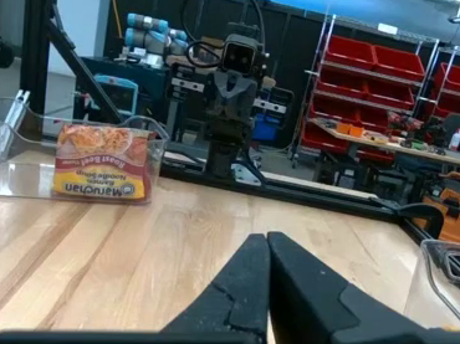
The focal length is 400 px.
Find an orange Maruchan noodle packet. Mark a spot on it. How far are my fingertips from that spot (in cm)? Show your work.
Where the fingertips would meet: pixel (264, 247), depth: about 10.9 cm
Orange Maruchan noodle packet: pixel (102, 152), depth: about 54.7 cm
Ahead = object depth - fingertip depth = 54.7 - 10.9 = 43.8 cm
Right of the fingertips: about -17.7 cm
Down from the fingertips: about -5.6 cm
Distance = sqrt(ahead^2 + right^2 + down^2) = sqrt(43.8^2 + (-17.7)^2 + (-5.6)^2) = 47.6 cm
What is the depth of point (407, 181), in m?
2.936
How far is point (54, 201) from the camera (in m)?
0.552
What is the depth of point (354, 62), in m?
4.028
